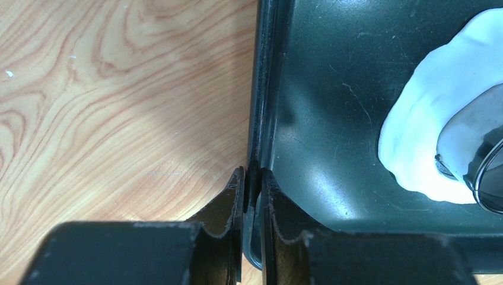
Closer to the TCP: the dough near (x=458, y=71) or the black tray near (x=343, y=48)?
the black tray

